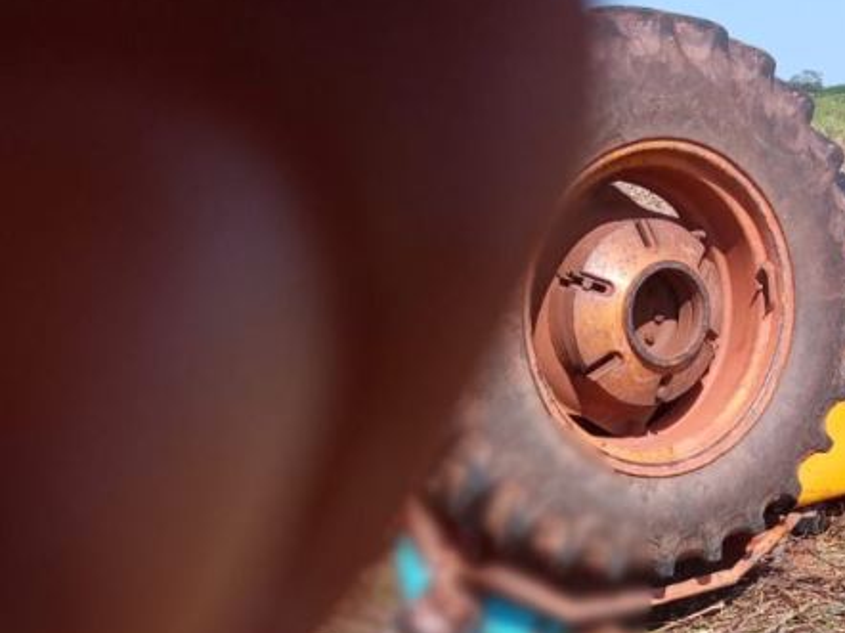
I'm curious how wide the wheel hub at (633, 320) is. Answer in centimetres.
~49.6cm
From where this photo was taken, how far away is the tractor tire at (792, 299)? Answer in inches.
~184.2in
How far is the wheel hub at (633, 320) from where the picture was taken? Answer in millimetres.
~4477mm
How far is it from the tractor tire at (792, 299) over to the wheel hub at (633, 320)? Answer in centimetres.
~43.5cm
